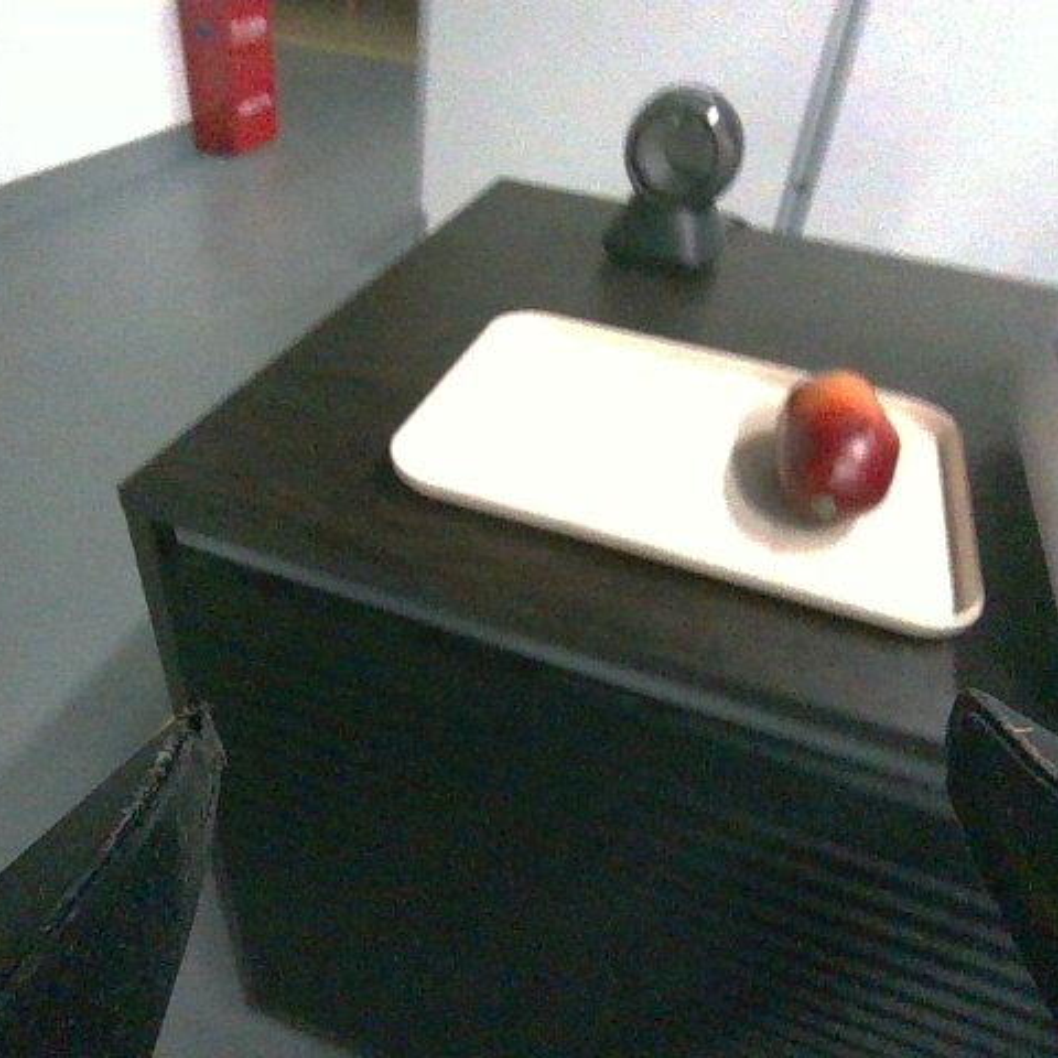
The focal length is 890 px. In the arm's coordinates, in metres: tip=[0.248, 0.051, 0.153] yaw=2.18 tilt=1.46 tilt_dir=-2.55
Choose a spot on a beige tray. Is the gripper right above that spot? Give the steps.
Beige tray: at (618, 439)
Where the gripper would land: below the picture
Error right in the picture ≈ 0.083 m
Error up in the picture ≈ 0.380 m
Picture right, in the arm's axes = (cos(yaw), sin(yaw)) = (cos(2.18), sin(2.18)) = (-0.572, 0.820)
Picture up, in the arm's axes = (-sin(yaw), cos(yaw)) = (-0.820, -0.572)
Move = error right * picture right + error up * picture up = 0.083 * (-0.572, 0.820) + 0.380 * (-0.820, -0.572) = (-0.359, -0.149) m
Target = tip + move = (0.248, 0.051) + (-0.359, -0.149) = (-0.111, -0.098) m
Distance to move = sqrt((-0.359)^2 + (-0.149)^2) = 0.389 m
Lined up (within 0.02 m)? 0.389 >= 0.02, so no
